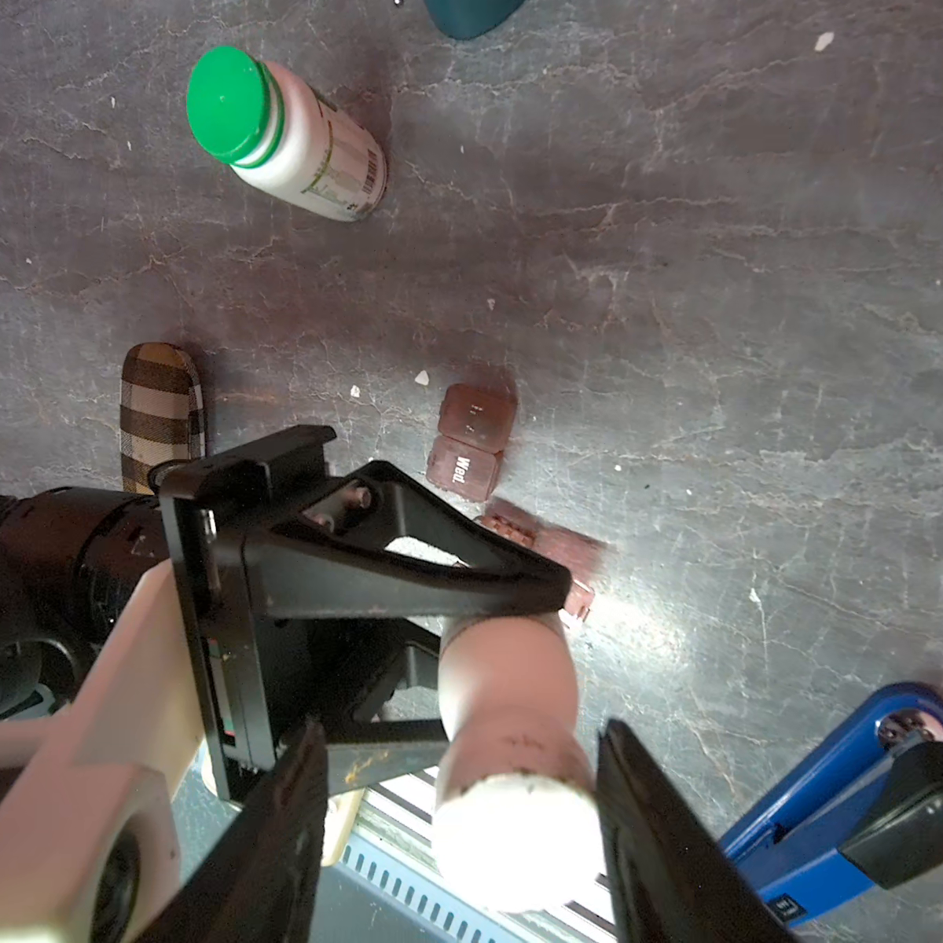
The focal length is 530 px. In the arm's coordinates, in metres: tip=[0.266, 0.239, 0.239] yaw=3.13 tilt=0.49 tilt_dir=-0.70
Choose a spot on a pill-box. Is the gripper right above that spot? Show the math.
Pill-box: pixel (475, 434)
Where the gripper would land: (463, 733)
Offset right in the image ≈ -0.065 m (measured parallel to the ground, though from here the point appears right of the landing spot)
Offset up in the image ≈ 0.029 m
Image right, in the arm's axes = (cos(yaw), sin(yaw)) = (cos(3.13), sin(3.13)) = (-1.000, 0.012)
Image up, in the arm's axes = (-sin(yaw), cos(yaw)) = (-0.012, -1.000)
Move = offset right × image right + offset up × image up = -0.065 × (-1.000, 0.012) + 0.029 × (-0.012, -1.000) = (0.065, -0.030) m
Target = tip + move = (0.266, 0.239) + (0.065, -0.030) = (0.331, 0.209) m
Length of the move = √(0.065² + (-0.030)²) = 0.072 m
Lined up (within 0.02 m)? 0.072 ≥ 0.02, so no
